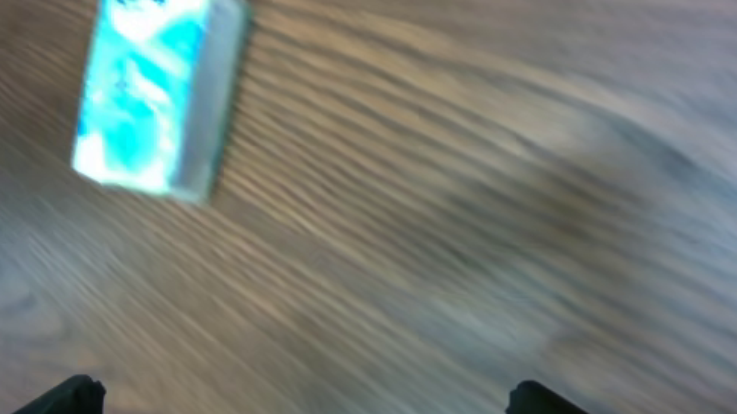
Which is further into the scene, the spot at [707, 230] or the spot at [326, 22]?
the spot at [326, 22]
